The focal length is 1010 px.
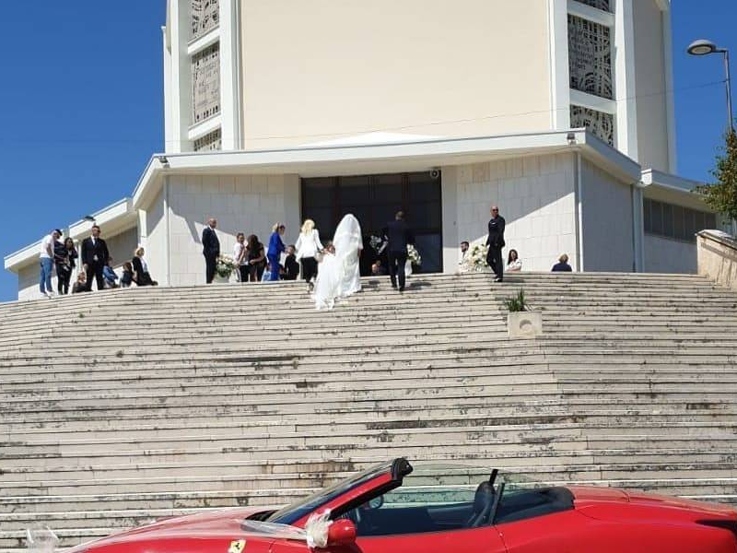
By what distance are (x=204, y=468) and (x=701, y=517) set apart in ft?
24.2

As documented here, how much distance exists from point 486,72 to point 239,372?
17065 millimetres

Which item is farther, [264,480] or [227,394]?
[227,394]

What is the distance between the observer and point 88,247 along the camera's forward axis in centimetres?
2257

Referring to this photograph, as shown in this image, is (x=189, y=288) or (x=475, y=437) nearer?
(x=475, y=437)

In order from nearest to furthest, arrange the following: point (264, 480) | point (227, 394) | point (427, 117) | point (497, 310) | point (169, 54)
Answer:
point (264, 480) < point (227, 394) < point (497, 310) < point (427, 117) < point (169, 54)

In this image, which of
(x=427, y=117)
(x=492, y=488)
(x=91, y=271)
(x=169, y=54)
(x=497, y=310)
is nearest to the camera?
(x=492, y=488)

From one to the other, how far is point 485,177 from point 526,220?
5.70 feet

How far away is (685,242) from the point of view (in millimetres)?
32031

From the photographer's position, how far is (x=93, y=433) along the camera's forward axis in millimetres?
12812

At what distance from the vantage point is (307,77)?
2991 cm

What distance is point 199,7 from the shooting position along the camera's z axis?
108ft

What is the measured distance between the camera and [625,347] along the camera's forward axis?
15.2 m

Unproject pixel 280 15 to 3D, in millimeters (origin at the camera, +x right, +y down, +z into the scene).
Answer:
(-2633, -7815, 30180)

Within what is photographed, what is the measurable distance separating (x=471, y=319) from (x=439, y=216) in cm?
1128

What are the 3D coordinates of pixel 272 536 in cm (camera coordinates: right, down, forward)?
(-47, 126, 488)

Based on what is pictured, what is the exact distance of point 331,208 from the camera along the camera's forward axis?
28382mm

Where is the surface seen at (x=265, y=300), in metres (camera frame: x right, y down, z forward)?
(-1.95, 0.45, 19.15)

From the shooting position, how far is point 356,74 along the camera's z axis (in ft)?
97.4

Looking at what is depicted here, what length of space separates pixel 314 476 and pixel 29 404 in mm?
4792

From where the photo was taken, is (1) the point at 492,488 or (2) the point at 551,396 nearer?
(1) the point at 492,488

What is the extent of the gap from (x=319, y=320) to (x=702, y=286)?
7.96 meters

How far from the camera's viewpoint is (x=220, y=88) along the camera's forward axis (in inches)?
1218
